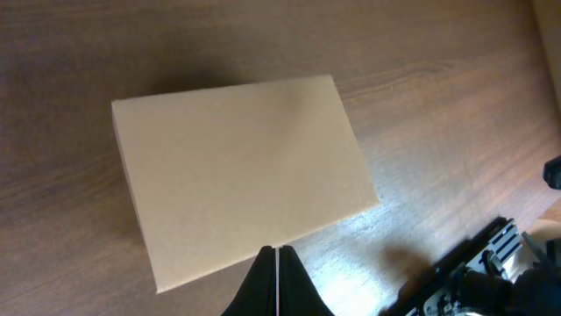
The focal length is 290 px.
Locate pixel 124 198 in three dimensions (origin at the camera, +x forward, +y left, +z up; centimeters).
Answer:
(28.9, 16.0, -4.1)

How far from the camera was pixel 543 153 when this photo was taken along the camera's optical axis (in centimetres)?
66.3

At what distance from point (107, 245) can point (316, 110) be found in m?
0.245

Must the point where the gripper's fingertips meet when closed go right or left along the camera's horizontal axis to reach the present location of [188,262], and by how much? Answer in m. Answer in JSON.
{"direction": "left", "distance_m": 0.070}

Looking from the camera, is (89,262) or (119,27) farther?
(119,27)

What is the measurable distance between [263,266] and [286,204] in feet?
0.576

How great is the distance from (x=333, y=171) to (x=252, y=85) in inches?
4.35

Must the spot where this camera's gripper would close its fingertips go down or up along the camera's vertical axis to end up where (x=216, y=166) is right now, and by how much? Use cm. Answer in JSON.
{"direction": "up", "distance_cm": 2.8}

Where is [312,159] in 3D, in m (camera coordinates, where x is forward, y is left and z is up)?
(0.267, -0.029, -0.001)

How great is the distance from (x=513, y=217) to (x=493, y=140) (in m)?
0.168

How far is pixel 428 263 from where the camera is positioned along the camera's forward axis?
47.2 cm

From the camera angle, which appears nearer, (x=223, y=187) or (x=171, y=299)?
(x=223, y=187)

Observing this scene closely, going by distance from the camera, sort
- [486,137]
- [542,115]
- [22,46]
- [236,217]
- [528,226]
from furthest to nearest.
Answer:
[542,115]
[528,226]
[486,137]
[22,46]
[236,217]

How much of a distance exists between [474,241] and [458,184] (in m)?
0.114

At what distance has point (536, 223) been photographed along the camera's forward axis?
629 mm

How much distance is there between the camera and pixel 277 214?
9.76 inches

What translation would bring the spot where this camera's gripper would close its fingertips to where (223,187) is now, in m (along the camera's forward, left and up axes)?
(0.135, 0.045, 0.011)

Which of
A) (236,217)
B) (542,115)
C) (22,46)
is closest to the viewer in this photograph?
(236,217)

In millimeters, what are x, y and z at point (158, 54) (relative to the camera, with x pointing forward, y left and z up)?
(312, 136, 114)

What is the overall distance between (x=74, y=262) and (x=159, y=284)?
12.6cm

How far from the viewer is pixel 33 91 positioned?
0.263 metres

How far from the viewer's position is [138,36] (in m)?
0.304

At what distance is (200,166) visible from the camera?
8.79 inches

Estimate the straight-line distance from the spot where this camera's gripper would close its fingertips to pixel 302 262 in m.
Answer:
0.296

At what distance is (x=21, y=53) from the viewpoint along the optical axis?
0.856 ft

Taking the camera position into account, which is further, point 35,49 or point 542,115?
point 542,115

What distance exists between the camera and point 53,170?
0.266m
